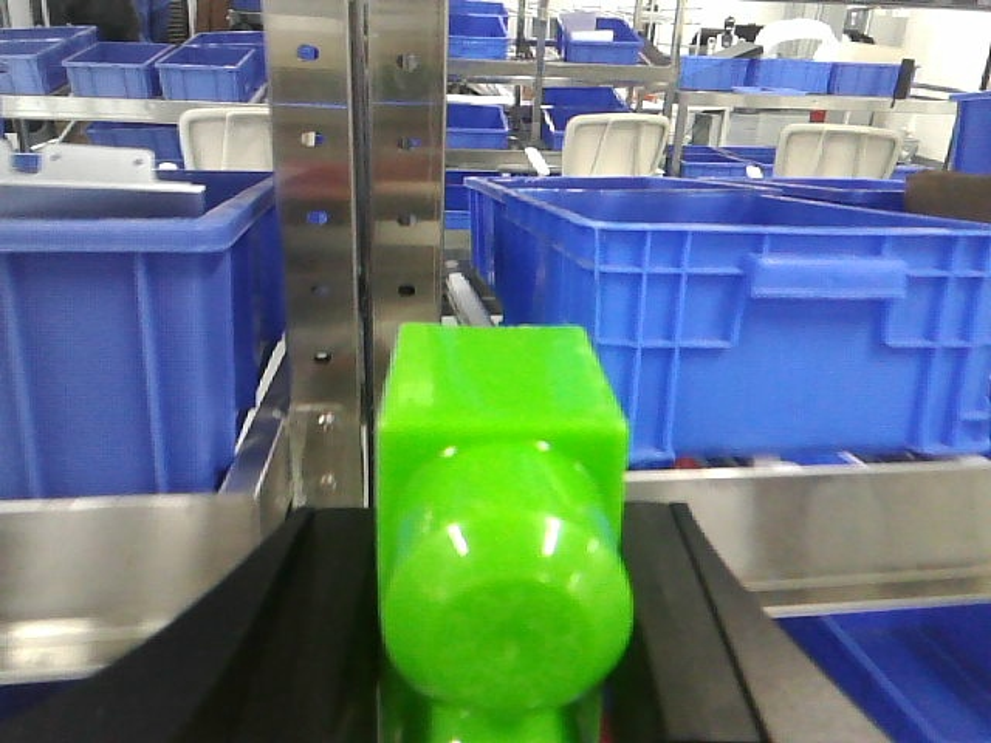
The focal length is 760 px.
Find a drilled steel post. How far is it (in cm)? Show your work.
Position in the image: (358, 232)
Edges: (284, 253), (443, 253)
Apparent size = 443 − 284 = 159 px
Actual size ≈ 10.7 cm
Depth = focal length × actual size / apparent size = 760 × 10.7 / 159 = 51.1 cm
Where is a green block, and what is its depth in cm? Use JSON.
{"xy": [499, 420], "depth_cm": 8.8}
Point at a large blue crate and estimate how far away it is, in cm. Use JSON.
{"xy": [744, 310], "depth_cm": 49.8}
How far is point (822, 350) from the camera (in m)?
0.509
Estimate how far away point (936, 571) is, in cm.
52.4
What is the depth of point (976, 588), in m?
0.506
